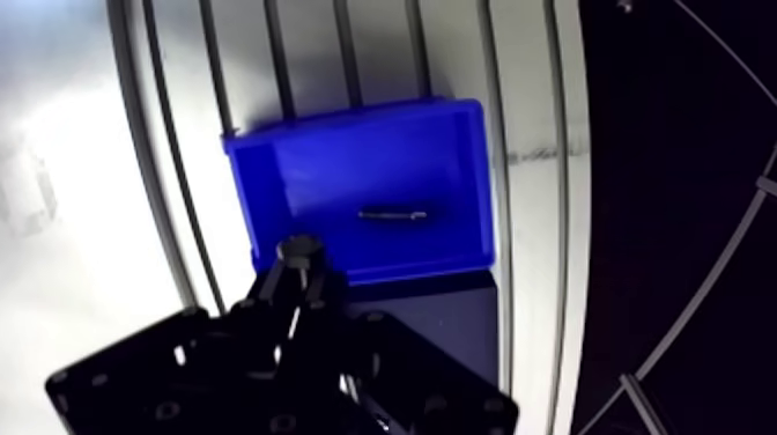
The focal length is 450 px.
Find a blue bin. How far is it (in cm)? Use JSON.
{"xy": [343, 169], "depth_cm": 32.4}
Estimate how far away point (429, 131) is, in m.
0.31
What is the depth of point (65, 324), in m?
0.38
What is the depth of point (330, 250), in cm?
31.2
